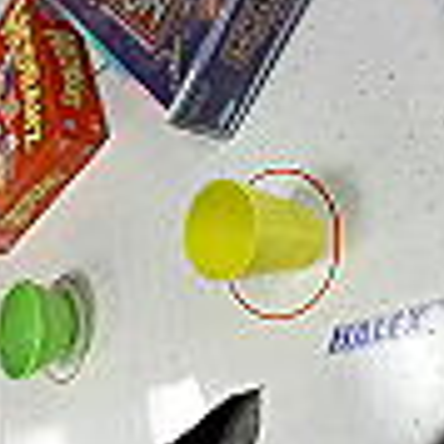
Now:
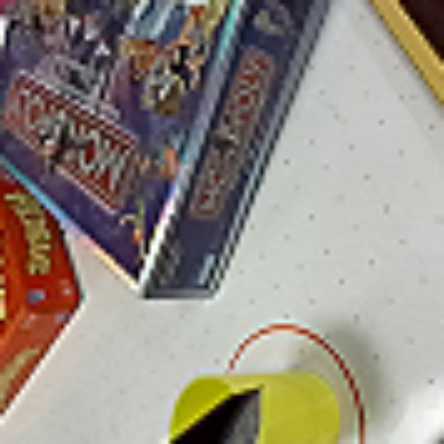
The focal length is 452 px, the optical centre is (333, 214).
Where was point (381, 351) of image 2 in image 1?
[362, 193]
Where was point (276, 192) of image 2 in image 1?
[299, 54]
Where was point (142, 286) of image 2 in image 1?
[171, 114]
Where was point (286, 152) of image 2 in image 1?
[313, 18]
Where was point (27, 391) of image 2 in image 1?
[52, 212]
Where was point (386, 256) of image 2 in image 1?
[383, 117]
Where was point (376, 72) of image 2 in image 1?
out of view
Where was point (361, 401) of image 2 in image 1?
[340, 231]
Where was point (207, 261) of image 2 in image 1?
[228, 105]
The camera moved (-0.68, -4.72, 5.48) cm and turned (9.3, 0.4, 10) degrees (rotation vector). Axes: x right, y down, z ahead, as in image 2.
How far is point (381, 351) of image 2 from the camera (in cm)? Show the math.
In image 1: (362, 193)
Lens distortion: small
With the camera's turn undone = (362, 193) rotated by (-9.3, -0.4, -10) degrees = (361, 262)
Parallax in y = 262 − 351 = -89 px
Pixels from centre = 262 − 214 = 48 px
Depth = (focal length × move down − pixels from centre × move ahead) / parallax = (452 × (-4.72) − 48 × 5.48) / (-89) = (-2133.44 − 263.04) / (-89) = -2396.48 / (-89) = 26.9 cm
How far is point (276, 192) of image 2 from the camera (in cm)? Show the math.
In image 1: (299, 54)
Lens distortion: small
With the camera's turn undone = (299, 54) rotated by (-9.3, -0.4, -10) degrees = (277, 140)
Parallax in y = 140 − 192 = -52 px
Pixels from centre = 140 − 214 = -74 px
Depth = (focal length × move down − pixels from centre × move ahead) / parallax = (452 × (-4.72) − (-74) × 5.48) / (-52) = (-2133.44 − (-405.52)) / (-52) = -1727.92 / (-52) = 33.2 cm
